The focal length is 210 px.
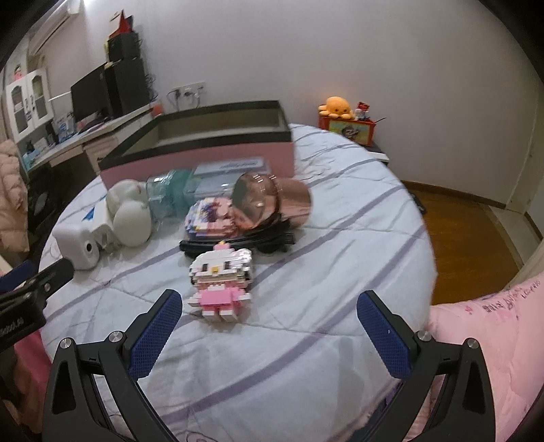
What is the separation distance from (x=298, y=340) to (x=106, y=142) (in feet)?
4.179

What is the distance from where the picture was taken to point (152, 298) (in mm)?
139

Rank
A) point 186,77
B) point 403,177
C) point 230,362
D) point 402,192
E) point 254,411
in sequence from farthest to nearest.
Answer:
point 403,177
point 186,77
point 402,192
point 230,362
point 254,411

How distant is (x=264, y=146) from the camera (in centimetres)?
22.3

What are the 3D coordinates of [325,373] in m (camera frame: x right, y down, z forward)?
(0.034, 0.082, 0.100)

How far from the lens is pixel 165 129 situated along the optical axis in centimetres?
39.5

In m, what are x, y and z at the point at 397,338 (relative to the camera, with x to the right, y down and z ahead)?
(0.052, 0.042, 0.064)

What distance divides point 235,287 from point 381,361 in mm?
109

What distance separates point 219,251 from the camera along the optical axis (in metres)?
0.144

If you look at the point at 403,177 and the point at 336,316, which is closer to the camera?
the point at 336,316

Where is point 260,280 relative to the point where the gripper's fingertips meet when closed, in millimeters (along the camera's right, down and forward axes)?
(-6, -2, 21)

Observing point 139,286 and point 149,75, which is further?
point 149,75

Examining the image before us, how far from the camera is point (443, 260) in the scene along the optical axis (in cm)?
96.7

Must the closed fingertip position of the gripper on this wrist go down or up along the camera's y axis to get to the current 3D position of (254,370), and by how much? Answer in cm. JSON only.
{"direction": "down", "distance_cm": 4.4}

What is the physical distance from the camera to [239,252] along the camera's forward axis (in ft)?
0.475

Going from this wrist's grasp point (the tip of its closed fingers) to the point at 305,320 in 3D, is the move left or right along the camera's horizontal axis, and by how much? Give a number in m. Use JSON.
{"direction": "right", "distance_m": 0.023}

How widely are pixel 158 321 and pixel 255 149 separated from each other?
20.1cm

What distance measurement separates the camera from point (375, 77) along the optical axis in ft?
3.073

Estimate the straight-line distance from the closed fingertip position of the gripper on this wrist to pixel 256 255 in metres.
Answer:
0.043

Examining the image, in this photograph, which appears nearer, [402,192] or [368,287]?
[368,287]

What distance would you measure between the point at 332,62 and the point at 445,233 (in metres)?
1.393

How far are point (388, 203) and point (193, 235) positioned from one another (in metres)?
0.205

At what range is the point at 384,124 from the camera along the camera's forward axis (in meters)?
1.160

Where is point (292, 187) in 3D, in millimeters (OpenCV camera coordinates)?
(19, -36, 163)

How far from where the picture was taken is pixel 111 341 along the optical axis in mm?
56

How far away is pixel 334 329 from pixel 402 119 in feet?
5.241

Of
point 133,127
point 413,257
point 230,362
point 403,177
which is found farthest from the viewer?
point 403,177
